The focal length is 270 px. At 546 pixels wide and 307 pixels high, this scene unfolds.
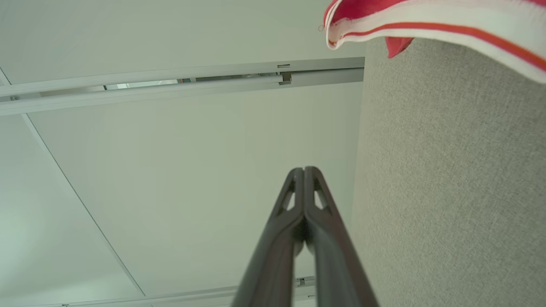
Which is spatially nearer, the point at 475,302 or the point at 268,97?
the point at 475,302

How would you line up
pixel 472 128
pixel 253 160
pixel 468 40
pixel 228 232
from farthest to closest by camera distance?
pixel 228 232 > pixel 253 160 > pixel 472 128 > pixel 468 40

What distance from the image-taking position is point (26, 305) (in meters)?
1.335

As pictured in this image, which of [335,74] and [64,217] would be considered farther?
[64,217]

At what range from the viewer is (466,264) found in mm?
197

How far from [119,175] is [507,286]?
101.8cm

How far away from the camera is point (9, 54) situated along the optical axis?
0.739 meters

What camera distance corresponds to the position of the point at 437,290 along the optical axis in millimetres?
237

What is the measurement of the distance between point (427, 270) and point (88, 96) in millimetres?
891

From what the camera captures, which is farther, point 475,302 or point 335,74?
point 335,74

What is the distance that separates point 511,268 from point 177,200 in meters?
0.988

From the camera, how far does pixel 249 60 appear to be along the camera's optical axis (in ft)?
2.482

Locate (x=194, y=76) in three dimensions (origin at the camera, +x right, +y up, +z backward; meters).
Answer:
(-0.219, 0.217, -0.775)

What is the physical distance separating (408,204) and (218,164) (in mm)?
730

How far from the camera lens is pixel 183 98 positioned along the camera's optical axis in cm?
80.3

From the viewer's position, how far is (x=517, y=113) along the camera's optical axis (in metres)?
0.145

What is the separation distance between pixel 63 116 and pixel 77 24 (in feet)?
0.898

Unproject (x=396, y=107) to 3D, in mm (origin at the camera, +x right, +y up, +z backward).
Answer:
(142, 53, -299)

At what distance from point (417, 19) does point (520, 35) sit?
0.213ft

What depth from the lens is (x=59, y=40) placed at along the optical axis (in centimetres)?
71.9

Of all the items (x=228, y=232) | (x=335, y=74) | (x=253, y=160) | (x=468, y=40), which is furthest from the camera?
(x=228, y=232)

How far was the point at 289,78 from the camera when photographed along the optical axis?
2.585 ft

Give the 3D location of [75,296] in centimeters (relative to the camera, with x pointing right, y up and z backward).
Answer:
(-92.7, -67.3, -129.9)
